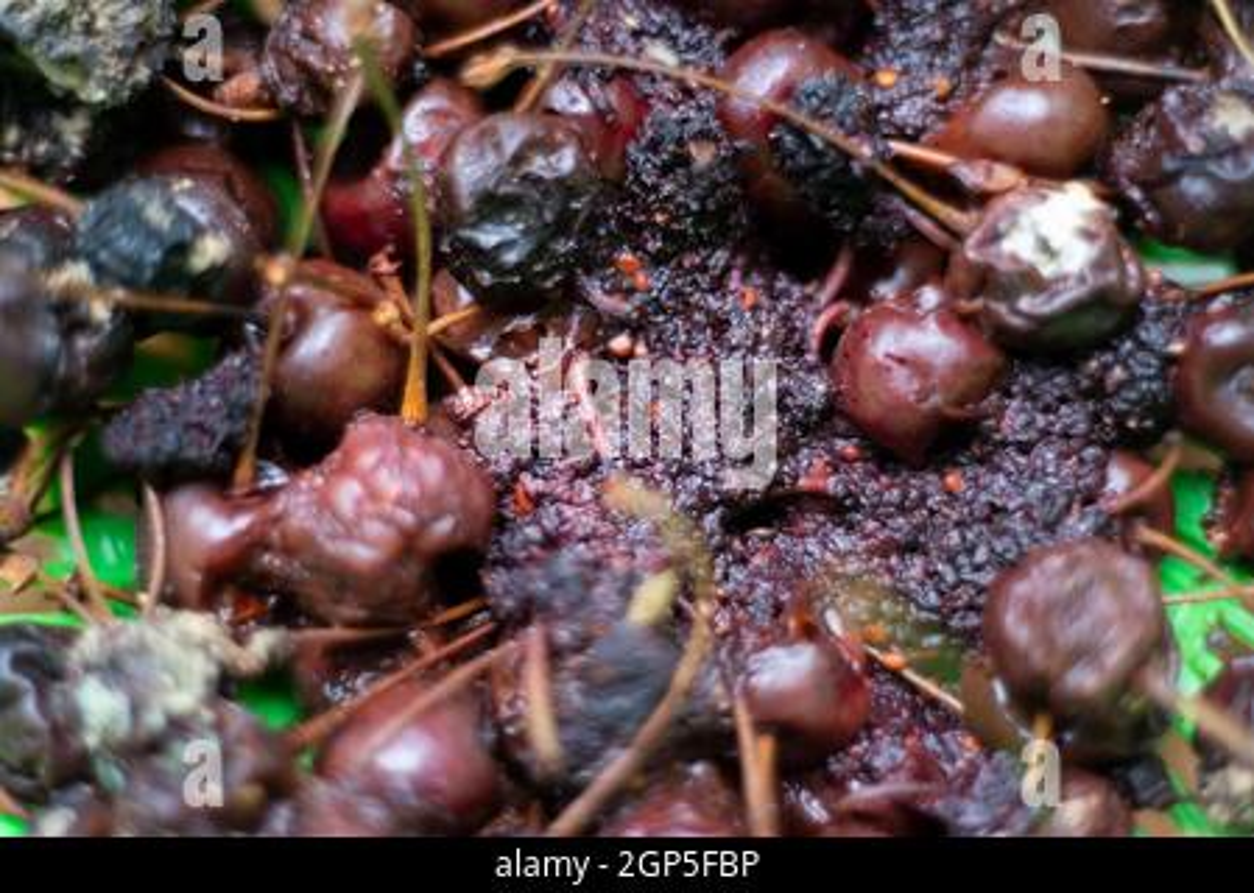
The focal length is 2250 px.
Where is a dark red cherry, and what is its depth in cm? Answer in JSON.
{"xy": [372, 526], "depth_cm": 18.5}
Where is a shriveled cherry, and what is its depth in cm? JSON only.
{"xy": [1048, 269], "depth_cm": 19.1}
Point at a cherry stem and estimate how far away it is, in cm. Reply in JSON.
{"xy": [691, 76], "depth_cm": 19.7}
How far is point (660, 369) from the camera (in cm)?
20.1
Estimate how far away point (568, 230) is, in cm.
19.6
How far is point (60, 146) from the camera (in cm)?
20.1
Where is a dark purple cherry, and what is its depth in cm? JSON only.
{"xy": [1079, 640], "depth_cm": 18.3}
